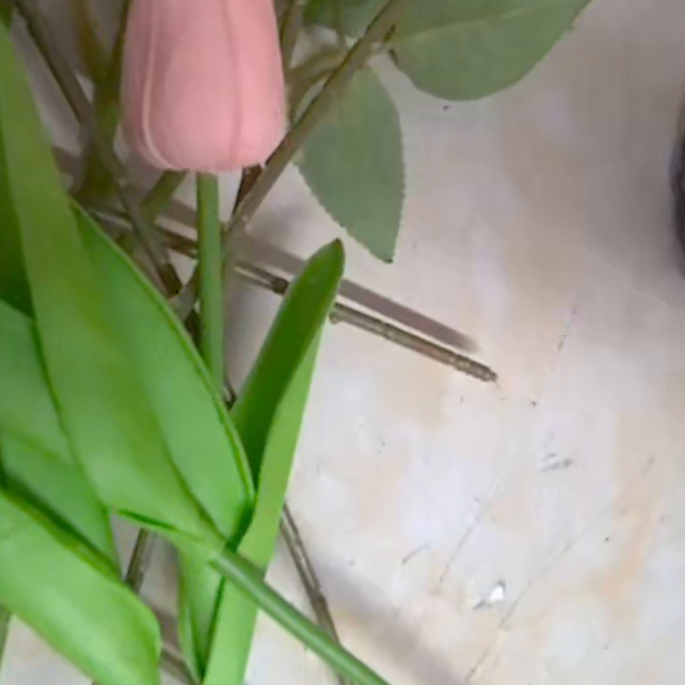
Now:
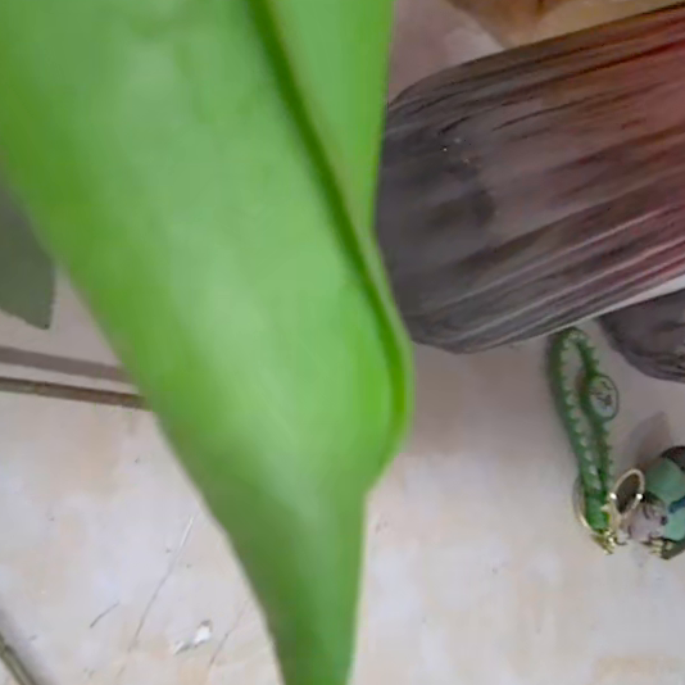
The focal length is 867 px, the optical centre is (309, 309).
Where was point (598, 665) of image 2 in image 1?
out of view
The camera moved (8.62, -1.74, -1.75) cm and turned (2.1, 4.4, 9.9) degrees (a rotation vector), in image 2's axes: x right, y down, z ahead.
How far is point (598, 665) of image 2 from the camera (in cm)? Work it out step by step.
Match in image 1: out of view, so can't triangulate
Depth by eye ≈ 39.4 cm
